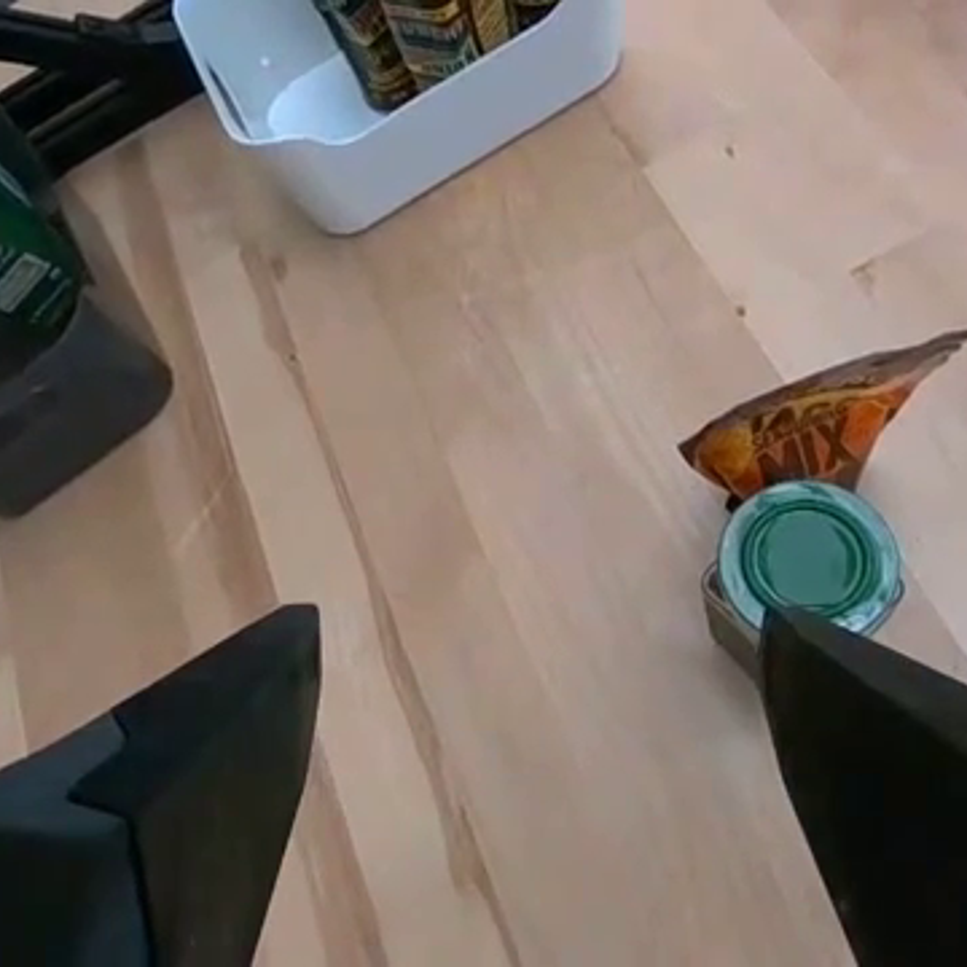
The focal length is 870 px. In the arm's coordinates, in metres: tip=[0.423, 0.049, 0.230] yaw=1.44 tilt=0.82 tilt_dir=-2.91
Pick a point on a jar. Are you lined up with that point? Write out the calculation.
Jar: pixel (809, 560)
Spot straight below the gripper: (723, 771)
Gap right in the image ≈ 0.037 m
Gap up in the image ≈ 0.044 m
Image right, in the arm's axes = (cos(yaw), sin(yaw)) = (cos(1.44), sin(1.44)) = (0.130, 0.991)
Image up, in the arm's axes = (-sin(yaw), cos(yaw)) = (-0.991, 0.130)
Move = gap right · image right + gap up · image up = 0.037 · (0.130, 0.991) + 0.044 · (-0.991, 0.130) = (-0.039, 0.042) m
Goal = tip + move = (0.423, 0.049) + (-0.039, 0.042) = (0.384, 0.091) m
Length of the move = √((-0.039)² + 0.042²) = 0.057 m
Lined up (within 0.02 m)? 0.057 ≥ 0.02, so no
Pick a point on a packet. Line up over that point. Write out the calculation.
Packet: pixel (817, 423)
Spot straight below the gripper: (723, 771)
Gap right in the image ≈ 0.047 m
Gap up in the image ≈ 0.101 m
Image right, in the arm's axes = (cos(yaw), sin(yaw)) = (cos(1.44), sin(1.44)) = (0.130, 0.991)
Image up, in the arm's axes = (-sin(yaw), cos(yaw)) = (-0.991, 0.130)
Move = gap right · image right + gap up · image up = 0.047 · (0.130, 0.991) + 0.101 · (-0.991, 0.130) = (-0.094, 0.060) m
Goal = tip + move = (0.423, 0.049) + (-0.094, 0.060) = (0.329, 0.109) m
Length of the move = √((-0.094)² + 0.060²) = 0.112 m
Lined up already (within 0.02 m)? 0.112 ≥ 0.02, so no
